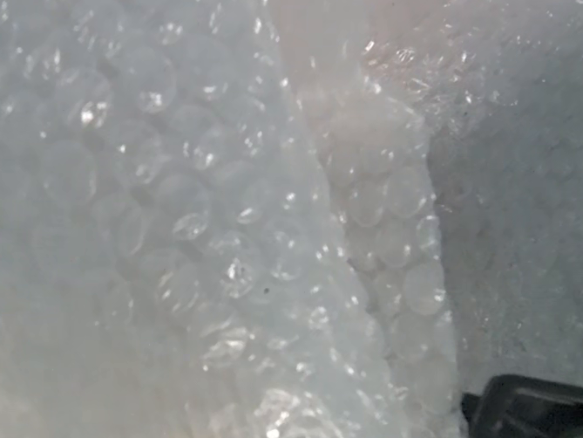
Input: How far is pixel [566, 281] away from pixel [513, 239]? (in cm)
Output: 2.8 cm
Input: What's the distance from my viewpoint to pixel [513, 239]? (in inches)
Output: 8.7 in
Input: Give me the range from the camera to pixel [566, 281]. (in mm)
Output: 231 mm
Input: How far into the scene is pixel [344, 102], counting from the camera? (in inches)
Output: 7.5 in
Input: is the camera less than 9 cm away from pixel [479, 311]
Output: no
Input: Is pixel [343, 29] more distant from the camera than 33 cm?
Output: no
